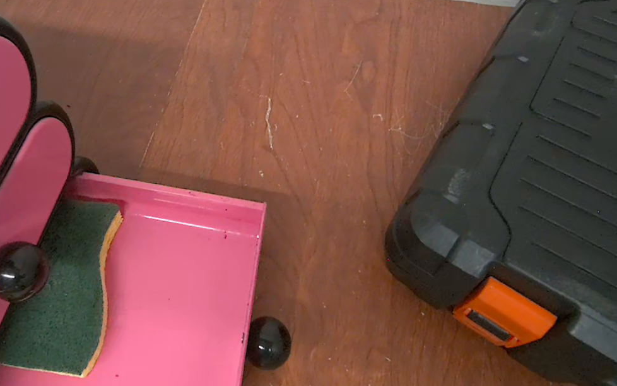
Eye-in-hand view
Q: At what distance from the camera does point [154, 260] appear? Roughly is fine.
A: Approx. 30 cm
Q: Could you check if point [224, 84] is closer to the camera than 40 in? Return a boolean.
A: True
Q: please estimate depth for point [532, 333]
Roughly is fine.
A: Approx. 26 cm
